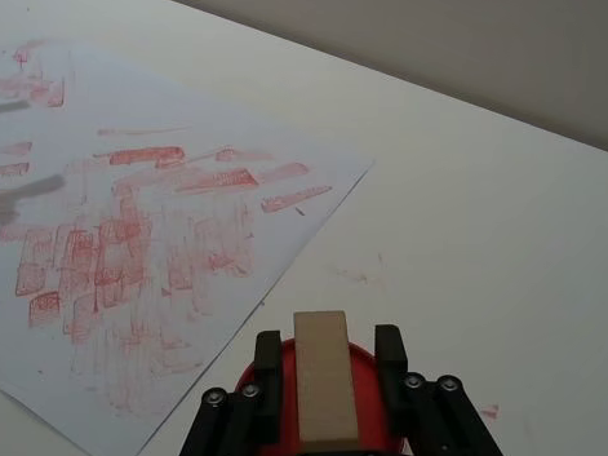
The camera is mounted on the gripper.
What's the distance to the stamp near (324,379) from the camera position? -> Depth: 145 mm.
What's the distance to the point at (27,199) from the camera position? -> Depth: 266 mm.
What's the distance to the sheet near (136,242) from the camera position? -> Depth: 251 mm.
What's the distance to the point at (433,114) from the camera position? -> Depth: 337 mm.
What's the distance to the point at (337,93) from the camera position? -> Depth: 348 mm.
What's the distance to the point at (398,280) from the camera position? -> Depth: 245 mm.
